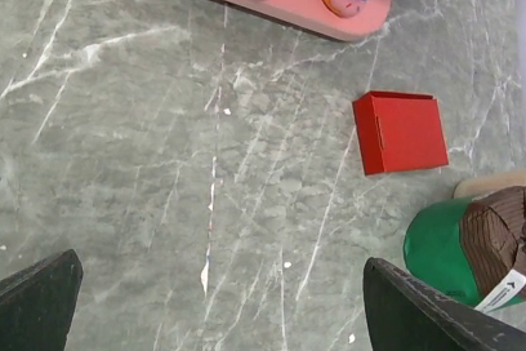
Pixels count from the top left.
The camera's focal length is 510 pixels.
- Which direction and how far sideways to align the fingertips with the small white tag at pixel [515, 280]?
- The lateral offset of the small white tag at pixel [515, 280] from the gripper fingertips is 26.1 centimeters right.
- Side of the red box at pixel [397, 124] with respect to the end effector: left or right?
- With respect to the fingers, the red box at pixel [397, 124] is located on the right.
- Ignoring left-right and up-down, how far ahead of the fingers along the tool axis is the red box at pixel [397, 124]?
- For the fingertips to be even with the red box at pixel [397, 124], the arm must advance 33.0 centimeters.
